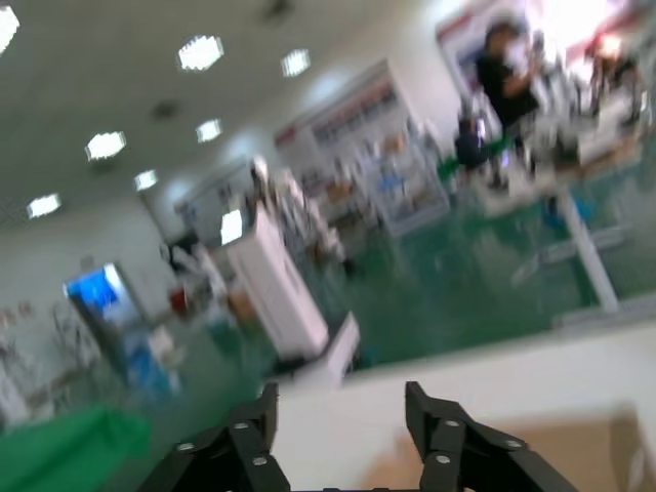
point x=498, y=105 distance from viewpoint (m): 2.59
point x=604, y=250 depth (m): 2.16
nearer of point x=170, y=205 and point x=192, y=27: point x=192, y=27
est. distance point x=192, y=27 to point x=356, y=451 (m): 4.28
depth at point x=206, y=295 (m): 5.88
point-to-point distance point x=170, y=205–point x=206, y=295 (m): 1.62
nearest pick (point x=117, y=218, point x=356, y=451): point x=356, y=451
